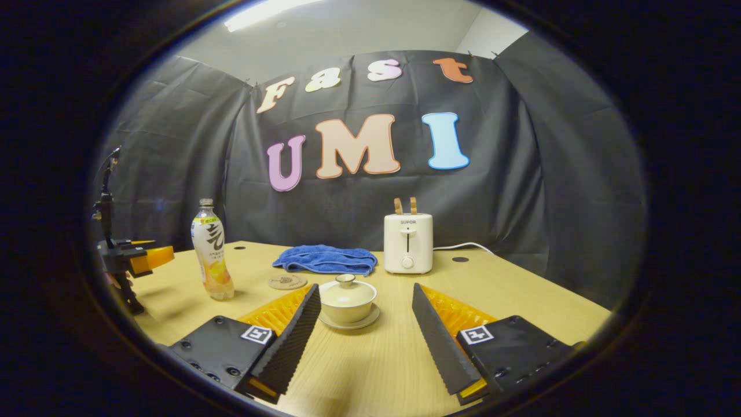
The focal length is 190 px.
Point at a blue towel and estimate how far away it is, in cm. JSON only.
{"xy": [317, 258], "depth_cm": 51.5}
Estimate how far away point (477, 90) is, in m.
0.641
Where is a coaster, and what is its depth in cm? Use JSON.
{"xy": [286, 281], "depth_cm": 37.8}
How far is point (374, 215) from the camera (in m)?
0.786
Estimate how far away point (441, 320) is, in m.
0.086
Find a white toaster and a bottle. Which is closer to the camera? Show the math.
White toaster: at (407, 227), depth ≈ 45.3 cm
Bottle: at (220, 284), depth ≈ 23.1 cm
Compare the depths: 23.1 < 45.3
Answer: bottle
